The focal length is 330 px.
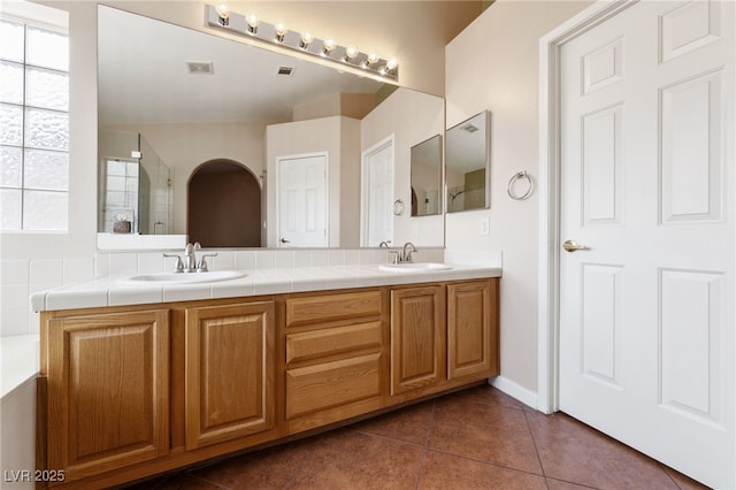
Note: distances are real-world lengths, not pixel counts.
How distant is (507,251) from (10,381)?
2275 millimetres

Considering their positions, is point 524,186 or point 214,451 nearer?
point 214,451

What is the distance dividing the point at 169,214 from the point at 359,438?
1512 mm

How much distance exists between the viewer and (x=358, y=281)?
163cm

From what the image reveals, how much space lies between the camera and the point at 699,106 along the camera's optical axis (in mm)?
1293

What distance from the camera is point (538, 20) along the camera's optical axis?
6.13ft

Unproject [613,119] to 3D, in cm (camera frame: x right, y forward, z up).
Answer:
(119, 159, 61)

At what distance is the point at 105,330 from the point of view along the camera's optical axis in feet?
3.77

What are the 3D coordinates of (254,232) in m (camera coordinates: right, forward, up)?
(-0.67, 1.94, 0.07)

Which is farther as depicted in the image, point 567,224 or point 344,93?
point 344,93

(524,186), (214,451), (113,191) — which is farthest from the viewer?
(524,186)

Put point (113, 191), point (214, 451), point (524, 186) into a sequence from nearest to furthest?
point (214, 451)
point (113, 191)
point (524, 186)

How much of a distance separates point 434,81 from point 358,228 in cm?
133

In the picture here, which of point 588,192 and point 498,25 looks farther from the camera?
point 498,25

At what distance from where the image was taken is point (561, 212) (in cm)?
183

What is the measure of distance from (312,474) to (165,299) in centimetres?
93

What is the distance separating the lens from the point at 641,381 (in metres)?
1.48

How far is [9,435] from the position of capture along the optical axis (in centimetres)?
95

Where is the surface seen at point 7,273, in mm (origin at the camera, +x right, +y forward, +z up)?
(-1550, 1418, -121)

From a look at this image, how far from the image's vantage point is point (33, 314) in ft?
4.80

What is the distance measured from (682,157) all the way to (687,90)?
0.27 m

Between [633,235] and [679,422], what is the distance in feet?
2.60

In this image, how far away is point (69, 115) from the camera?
5.04 ft
